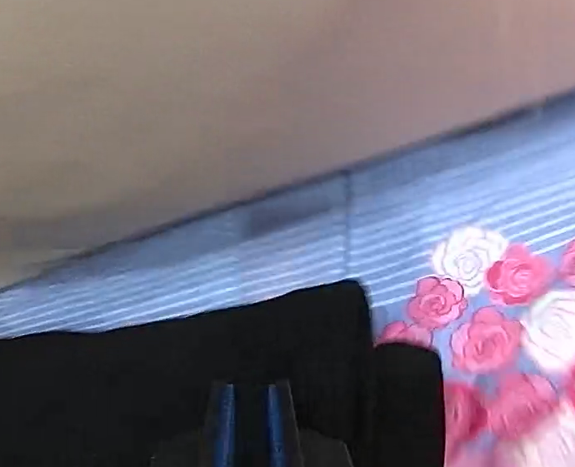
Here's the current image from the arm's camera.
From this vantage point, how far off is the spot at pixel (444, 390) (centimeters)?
19.4
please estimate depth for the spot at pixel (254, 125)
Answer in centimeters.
21.0
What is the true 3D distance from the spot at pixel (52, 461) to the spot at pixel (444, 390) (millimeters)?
165
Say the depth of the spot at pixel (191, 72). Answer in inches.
7.0
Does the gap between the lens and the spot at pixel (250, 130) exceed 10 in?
nope
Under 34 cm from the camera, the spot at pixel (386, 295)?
yep
